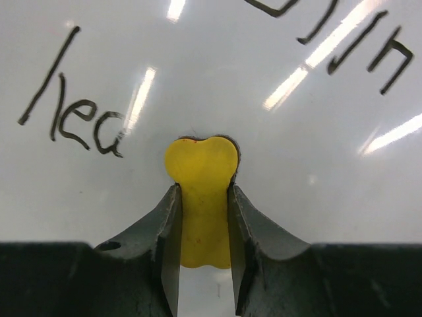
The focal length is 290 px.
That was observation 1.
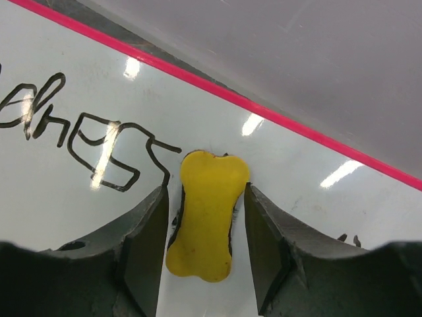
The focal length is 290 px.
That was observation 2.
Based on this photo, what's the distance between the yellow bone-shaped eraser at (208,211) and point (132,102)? 7 cm
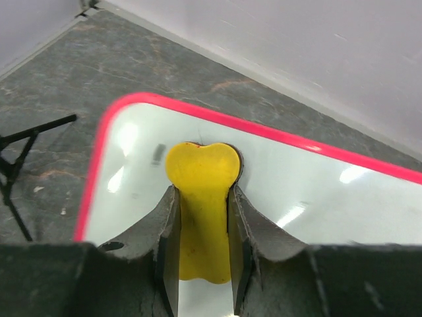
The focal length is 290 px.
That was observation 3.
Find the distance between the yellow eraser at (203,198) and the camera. 14 cm
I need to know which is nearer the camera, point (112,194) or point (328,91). point (112,194)
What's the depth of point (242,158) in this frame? 16 cm
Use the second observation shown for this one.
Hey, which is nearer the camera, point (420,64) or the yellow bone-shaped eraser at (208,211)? the yellow bone-shaped eraser at (208,211)
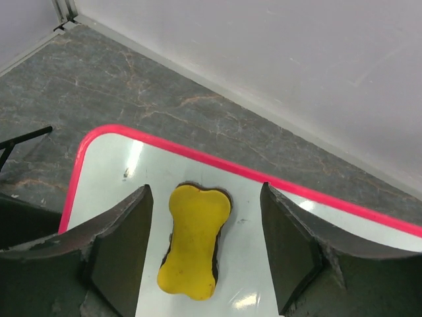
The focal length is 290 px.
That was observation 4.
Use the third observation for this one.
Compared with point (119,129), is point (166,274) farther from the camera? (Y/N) N
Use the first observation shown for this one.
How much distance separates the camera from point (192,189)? 14 cm
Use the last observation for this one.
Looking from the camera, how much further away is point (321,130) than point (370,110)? 7 cm
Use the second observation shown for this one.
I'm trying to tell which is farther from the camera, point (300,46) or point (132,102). point (300,46)
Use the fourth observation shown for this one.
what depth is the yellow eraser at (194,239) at 17 cm
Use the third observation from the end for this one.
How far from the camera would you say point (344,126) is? 44 cm
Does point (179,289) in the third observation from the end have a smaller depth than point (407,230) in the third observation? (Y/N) N
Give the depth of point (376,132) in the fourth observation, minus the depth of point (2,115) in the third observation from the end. 26 cm
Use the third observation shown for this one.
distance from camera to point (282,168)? 16 cm
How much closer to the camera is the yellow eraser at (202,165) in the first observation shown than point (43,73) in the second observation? 2 cm
